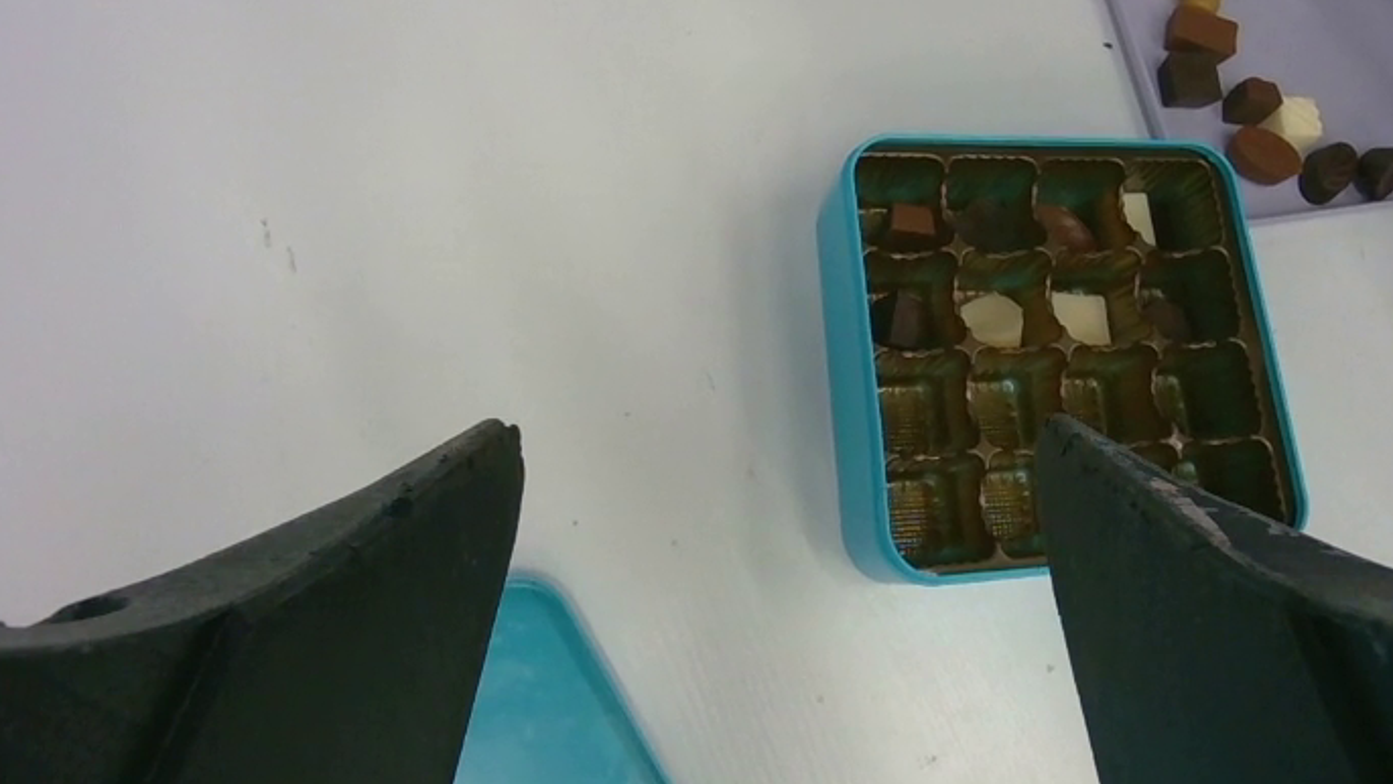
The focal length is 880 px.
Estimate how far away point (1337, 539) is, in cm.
41.6
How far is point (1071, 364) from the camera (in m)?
0.385
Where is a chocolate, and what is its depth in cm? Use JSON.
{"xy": [1327, 173], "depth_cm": 45.5}
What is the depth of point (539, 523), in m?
0.358
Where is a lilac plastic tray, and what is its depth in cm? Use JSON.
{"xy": [1345, 5], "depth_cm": 50.6}
